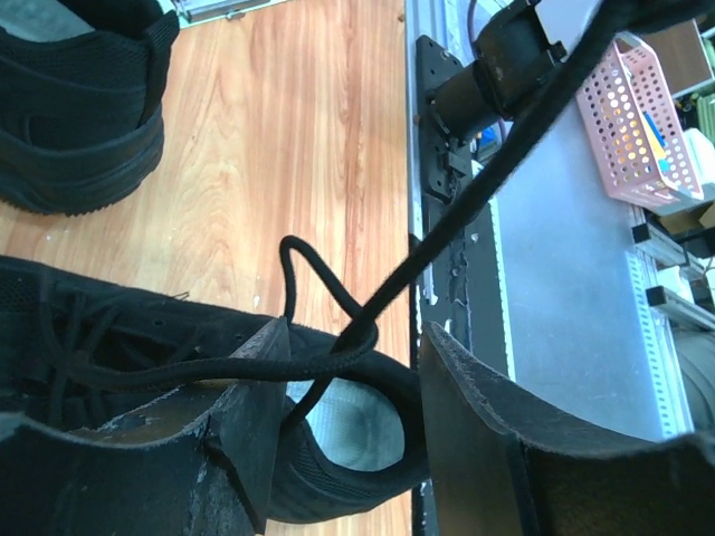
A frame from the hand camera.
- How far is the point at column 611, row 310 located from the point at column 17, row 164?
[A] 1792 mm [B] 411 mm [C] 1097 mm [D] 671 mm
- D
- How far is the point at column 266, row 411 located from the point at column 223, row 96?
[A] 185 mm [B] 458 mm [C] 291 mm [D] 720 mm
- C
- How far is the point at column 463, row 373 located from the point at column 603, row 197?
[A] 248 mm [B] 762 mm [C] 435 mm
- B
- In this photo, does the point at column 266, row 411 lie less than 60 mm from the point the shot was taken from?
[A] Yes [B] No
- B
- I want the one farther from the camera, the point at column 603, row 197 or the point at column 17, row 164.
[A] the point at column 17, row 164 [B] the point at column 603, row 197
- B
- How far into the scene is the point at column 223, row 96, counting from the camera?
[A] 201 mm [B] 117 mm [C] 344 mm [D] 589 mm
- C
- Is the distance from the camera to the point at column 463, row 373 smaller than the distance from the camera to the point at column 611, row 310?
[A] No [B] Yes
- B
